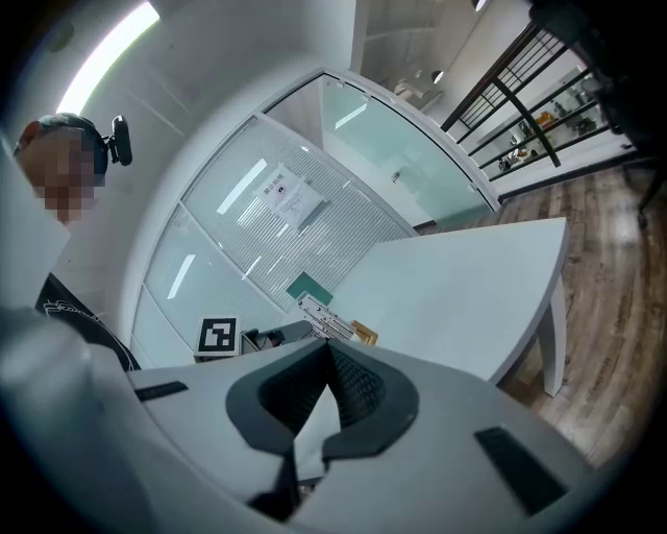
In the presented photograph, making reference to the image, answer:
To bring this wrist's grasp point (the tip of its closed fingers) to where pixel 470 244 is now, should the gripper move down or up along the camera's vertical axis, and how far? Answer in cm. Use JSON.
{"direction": "up", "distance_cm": 9.0}

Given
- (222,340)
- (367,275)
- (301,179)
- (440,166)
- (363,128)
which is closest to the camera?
(222,340)

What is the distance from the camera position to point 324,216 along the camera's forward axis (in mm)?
1148

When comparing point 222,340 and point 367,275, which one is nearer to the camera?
point 222,340

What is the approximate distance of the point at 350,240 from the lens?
1154mm

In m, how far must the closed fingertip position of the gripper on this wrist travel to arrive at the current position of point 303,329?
0.190

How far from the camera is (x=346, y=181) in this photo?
113.2 cm

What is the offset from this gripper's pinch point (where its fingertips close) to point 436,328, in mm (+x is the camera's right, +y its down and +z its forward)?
(166, 46, 99)

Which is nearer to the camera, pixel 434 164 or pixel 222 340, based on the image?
pixel 222 340

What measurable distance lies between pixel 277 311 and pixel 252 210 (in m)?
0.830

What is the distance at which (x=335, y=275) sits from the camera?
116.6cm

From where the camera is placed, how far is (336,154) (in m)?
2.148

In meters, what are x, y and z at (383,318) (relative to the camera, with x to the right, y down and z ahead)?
(0.120, 0.131, 0.349)

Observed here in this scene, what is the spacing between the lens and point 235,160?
3.697 feet

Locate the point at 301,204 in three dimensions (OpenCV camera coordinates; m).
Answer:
(-0.225, -0.434, 1.130)

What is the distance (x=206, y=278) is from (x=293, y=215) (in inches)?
37.74

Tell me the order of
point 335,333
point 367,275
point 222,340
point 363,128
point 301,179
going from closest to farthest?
point 222,340
point 335,333
point 367,275
point 301,179
point 363,128

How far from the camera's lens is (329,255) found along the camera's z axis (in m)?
1.160

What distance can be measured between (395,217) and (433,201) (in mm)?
1172

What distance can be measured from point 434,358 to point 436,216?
2.406 metres

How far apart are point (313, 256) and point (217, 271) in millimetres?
850

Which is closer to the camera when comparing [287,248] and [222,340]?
[222,340]

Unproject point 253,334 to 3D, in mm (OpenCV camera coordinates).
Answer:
(-120, 110, 216)

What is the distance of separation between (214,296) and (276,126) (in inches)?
63.24

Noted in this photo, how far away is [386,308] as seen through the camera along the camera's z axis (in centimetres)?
37.1

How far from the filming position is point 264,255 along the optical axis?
1.165m

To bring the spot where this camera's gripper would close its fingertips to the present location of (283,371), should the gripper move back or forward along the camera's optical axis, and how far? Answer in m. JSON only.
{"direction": "back", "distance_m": 0.039}
